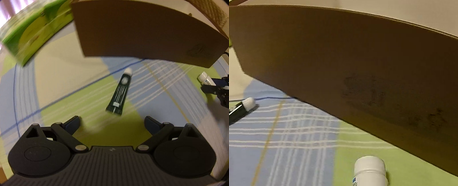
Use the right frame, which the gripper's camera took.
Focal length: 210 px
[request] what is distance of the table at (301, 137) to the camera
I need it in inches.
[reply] 8.6 inches
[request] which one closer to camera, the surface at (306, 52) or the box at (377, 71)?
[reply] the box at (377, 71)
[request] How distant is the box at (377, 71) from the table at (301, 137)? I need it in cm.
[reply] 11.0 centimeters
